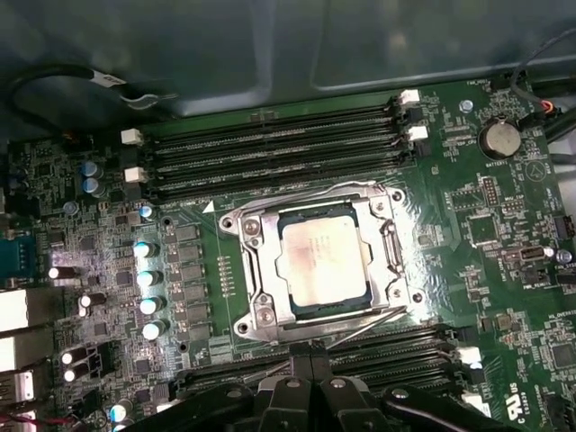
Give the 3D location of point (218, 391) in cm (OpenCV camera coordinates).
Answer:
(-2.0, 5.0, 10.3)

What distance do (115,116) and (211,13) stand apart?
0.288 feet

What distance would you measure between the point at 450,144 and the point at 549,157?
6.0 centimetres

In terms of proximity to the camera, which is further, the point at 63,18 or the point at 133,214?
the point at 133,214

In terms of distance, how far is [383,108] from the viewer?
200mm

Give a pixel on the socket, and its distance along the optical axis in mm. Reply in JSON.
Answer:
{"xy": [319, 265], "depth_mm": 184}

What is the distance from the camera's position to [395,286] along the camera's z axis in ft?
0.610

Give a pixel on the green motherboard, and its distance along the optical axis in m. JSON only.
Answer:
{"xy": [468, 217], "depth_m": 0.199}

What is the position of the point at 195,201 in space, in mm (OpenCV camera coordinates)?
(-49, -10, 194)

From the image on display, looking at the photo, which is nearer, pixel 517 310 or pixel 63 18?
pixel 63 18

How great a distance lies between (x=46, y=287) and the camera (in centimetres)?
17.2

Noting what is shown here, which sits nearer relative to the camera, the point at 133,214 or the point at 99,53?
the point at 99,53

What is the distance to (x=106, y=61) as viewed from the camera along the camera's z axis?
0.147 m

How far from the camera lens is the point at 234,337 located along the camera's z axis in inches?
7.29

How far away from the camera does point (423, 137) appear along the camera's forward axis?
0.606 ft

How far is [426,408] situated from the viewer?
10.0 centimetres

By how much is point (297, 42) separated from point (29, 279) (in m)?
0.177

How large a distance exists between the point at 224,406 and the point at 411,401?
0.054 metres

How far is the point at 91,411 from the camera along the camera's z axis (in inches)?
6.73
